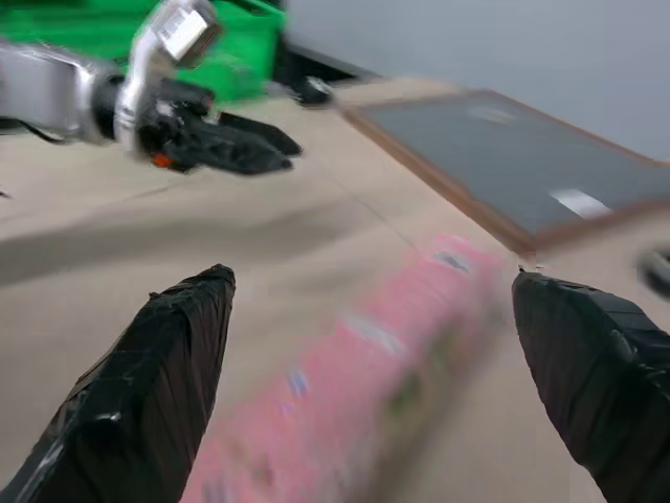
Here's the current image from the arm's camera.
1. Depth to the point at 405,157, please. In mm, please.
489 mm
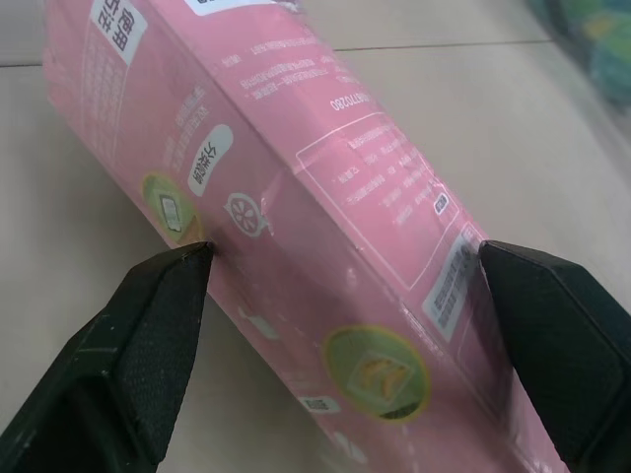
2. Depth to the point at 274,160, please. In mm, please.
74 mm
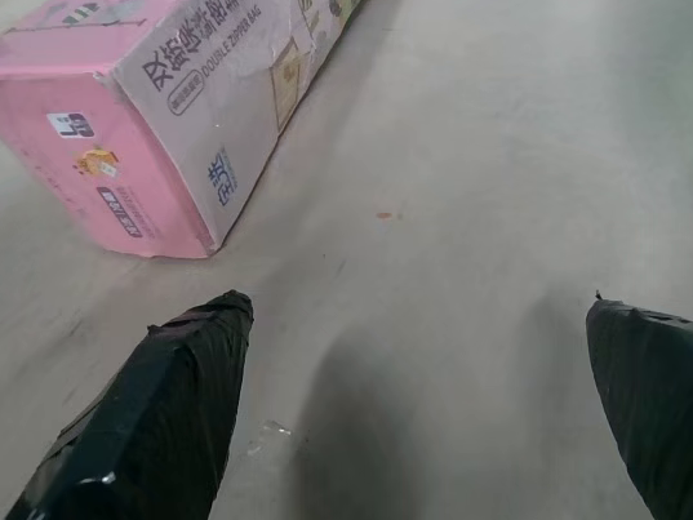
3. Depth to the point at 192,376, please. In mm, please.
72 mm
